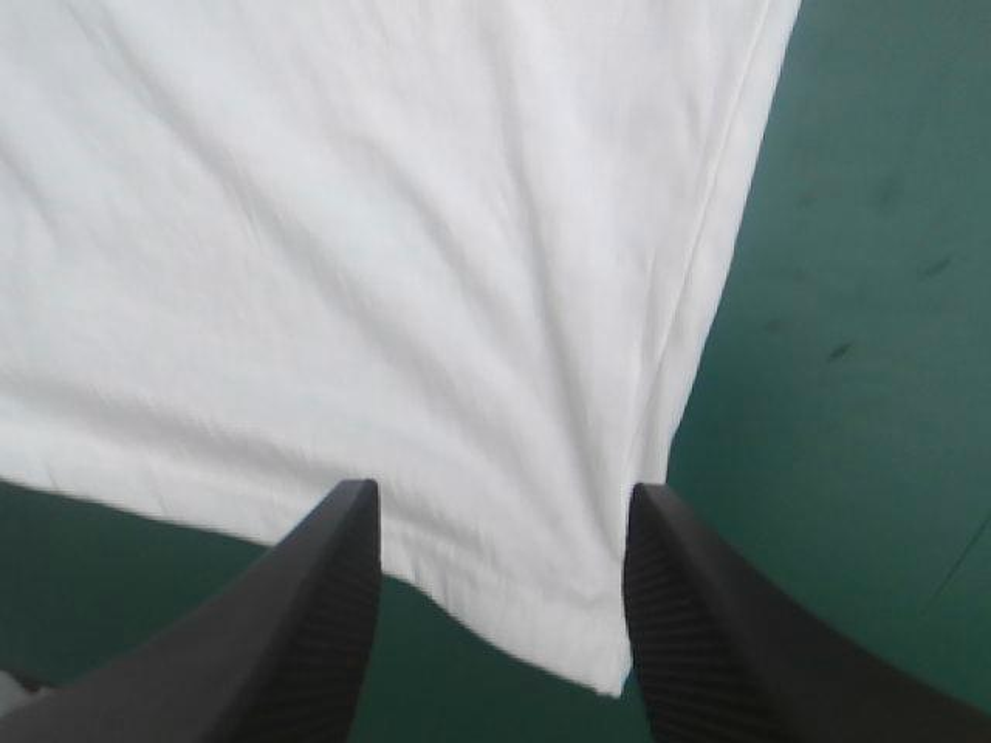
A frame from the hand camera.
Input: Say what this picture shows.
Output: A white piece of fabric lies on a dark green surface, with your two dark gripper fingers reaching in from the bottom.
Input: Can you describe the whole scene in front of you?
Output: A creased white cloth is spread over a dark green surface, with one of its corners pointing down between my two dark gripper fingers. The green surface shows to the right of the cloth and below it, with a few darker marks on the right side. A small pale object is just visible at the bottom left edge.
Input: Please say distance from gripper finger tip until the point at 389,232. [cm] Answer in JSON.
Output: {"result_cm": 13.5}
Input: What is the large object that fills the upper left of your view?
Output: It is a piece of white cloth with soft creases.
